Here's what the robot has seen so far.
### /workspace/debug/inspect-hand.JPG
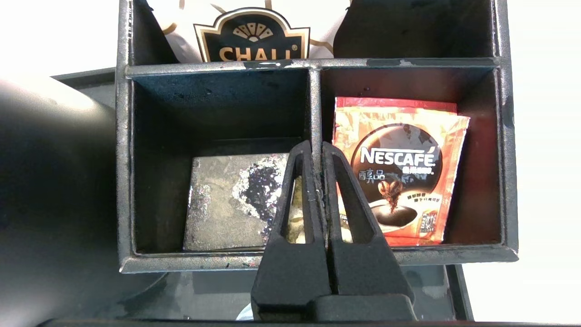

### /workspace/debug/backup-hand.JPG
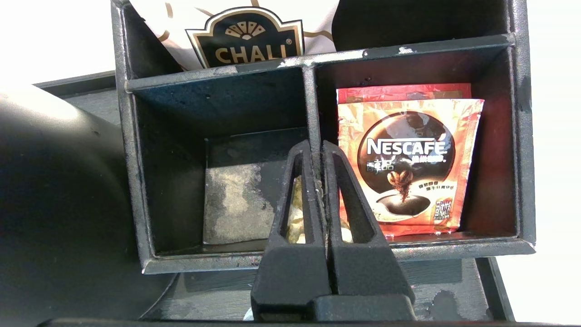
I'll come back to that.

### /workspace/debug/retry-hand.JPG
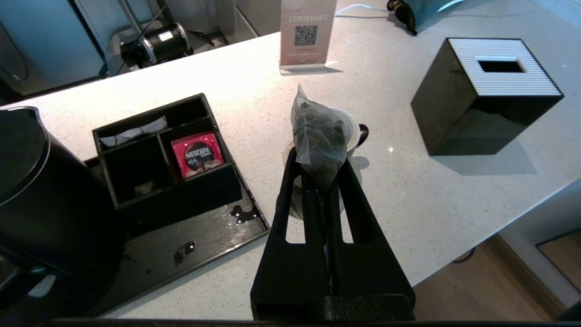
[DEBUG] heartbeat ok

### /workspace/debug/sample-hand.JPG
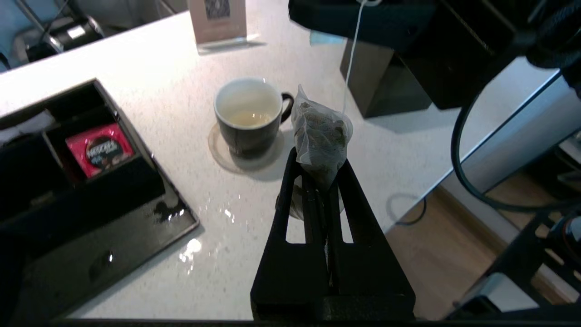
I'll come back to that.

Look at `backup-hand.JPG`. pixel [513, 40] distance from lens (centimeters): 11.4
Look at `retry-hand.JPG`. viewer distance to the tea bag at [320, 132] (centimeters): 11.1
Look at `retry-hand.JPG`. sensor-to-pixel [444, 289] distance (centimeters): 113.2
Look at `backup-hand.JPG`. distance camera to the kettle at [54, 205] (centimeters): 10.7
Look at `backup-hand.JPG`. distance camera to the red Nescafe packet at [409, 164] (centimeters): 14.0
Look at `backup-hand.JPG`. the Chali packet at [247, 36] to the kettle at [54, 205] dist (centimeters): 10.0
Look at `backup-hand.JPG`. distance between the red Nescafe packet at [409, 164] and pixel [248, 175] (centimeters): 9.5
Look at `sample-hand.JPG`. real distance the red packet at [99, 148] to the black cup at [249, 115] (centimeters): 20.0
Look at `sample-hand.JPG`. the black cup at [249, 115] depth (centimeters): 42.2
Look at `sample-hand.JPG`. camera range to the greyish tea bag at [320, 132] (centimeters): 11.1
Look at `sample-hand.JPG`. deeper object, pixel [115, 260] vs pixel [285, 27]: pixel [285, 27]
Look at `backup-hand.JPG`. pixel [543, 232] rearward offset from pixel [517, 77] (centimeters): 7.5
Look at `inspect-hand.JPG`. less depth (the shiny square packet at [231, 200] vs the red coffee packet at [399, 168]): red coffee packet
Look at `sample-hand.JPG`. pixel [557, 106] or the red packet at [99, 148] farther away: pixel [557, 106]
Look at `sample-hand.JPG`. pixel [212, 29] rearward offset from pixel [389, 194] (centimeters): 10.5
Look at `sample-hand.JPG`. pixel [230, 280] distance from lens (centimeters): 37.1
